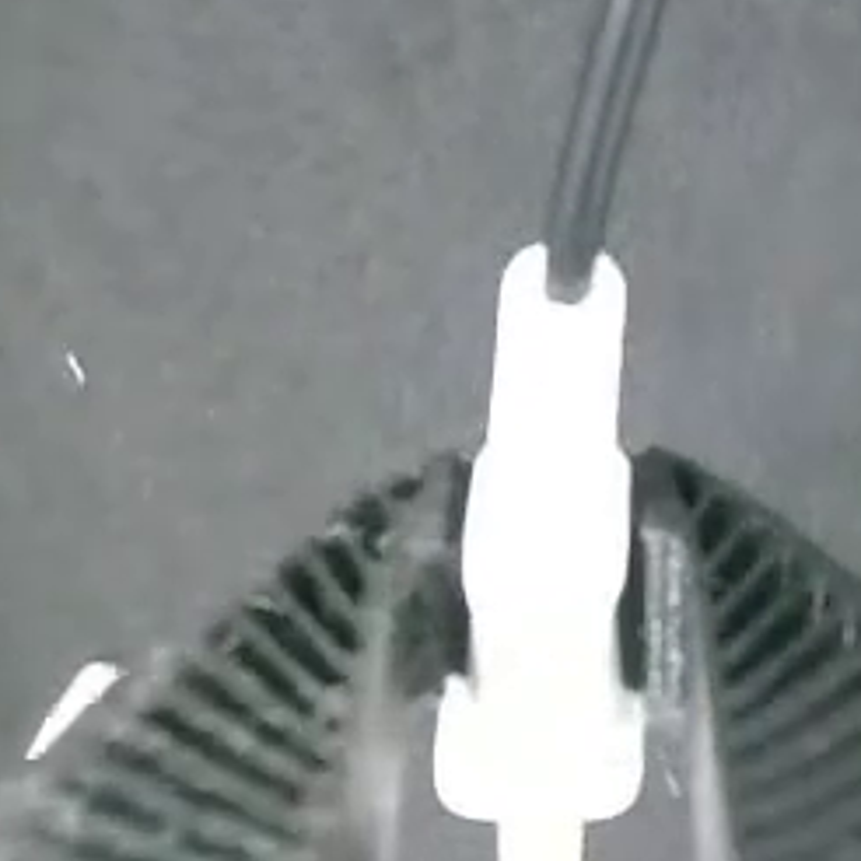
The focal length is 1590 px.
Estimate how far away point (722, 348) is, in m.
0.189
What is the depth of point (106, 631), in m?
0.214
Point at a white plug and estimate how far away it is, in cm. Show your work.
Position in the image: (540, 740)
Endpoints: (463, 563), (628, 563)
Apparent size = 628 - 463 = 165 px
Real size ≈ 1.3 cm
Depth = focal length × real size / apparent size = 1590 × 1.3 / 165 = 12.5 cm
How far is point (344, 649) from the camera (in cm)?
10.5
